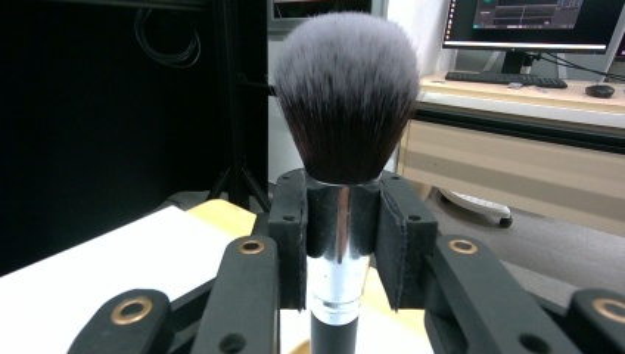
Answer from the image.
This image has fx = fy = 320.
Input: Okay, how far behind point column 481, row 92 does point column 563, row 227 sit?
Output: It's 0.519 m farther away.
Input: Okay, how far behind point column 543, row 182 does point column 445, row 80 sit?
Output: It's 0.208 m farther away.
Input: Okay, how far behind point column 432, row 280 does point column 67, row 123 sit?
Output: It's 1.058 m farther away.
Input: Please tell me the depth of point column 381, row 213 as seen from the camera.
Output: 0.092 m.
